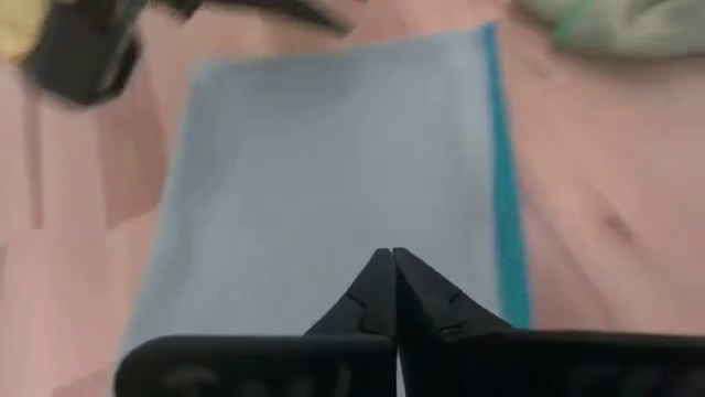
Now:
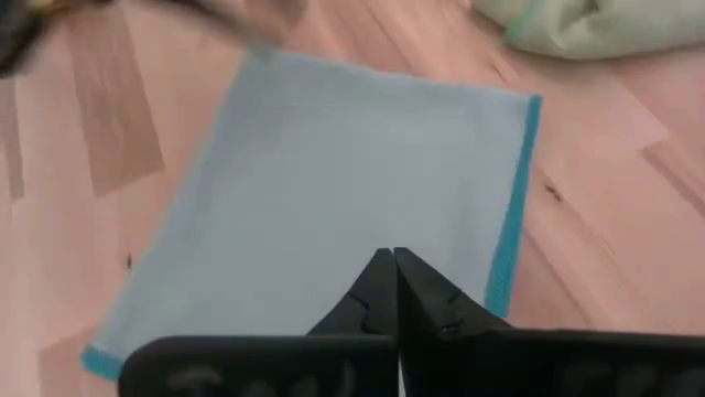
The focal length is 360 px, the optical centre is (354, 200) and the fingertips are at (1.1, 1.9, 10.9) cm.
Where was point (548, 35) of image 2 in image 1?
[610, 29]
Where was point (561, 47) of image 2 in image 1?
[627, 41]
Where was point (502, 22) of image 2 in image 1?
[551, 17]
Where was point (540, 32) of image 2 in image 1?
[600, 25]
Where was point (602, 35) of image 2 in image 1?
[678, 25]
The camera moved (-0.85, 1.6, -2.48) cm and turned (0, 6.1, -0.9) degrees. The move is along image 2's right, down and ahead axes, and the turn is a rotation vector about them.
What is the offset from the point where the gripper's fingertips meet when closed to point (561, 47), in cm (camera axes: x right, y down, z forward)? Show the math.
Same point in image 1: (627, 41)
Lens distortion: small
Corrected for the turn = (627, 41) rotated by (0, -6.1, 0.9) degrees = (573, 56)
Disparity in x = 573 - 561 = 12 px
Pixels from centre = 573 - 354 = 219 px
Depth = (focal length * move right - pixels from centre * move ahead) / disparity = (360 * (-0.85) - 219 * (-2.48)) / 12 = (-306 - (-543.12)) / 12 = 237.12 / 12 = 19.8 cm
Right of the camera ≈ 11.6 cm
Down from the camera ≈ -8.5 cm
Offset = (right, down, depth) - fingertips = (11.6, -8.5, 19.8) - (1.1, 1.9, 10.9) = (10.5, -10.4, 8.9) cm
Is that point where the fingertips would close? no
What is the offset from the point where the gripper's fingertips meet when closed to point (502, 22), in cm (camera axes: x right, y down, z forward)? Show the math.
Same point in image 1: (551, 17)
Lens distortion: small
Corrected for the turn = (551, 17) rotated by (0, -6.1, 0.9) degrees = (506, 29)
Disparity in y = 29 - 22 = 7 px, too small to triangulate
Estimated depth ≈ 21.7 cm
Right of the camera ≈ 9.1 cm
Down from the camera ≈ -10.8 cm
Offset = (right, down, depth) - fingertips = (9.1, -10.8, 21.7) - (1.1, 1.9, 10.9) = (8.0, -12.7, 10.8) cm
Is that point where the fingertips would close? no
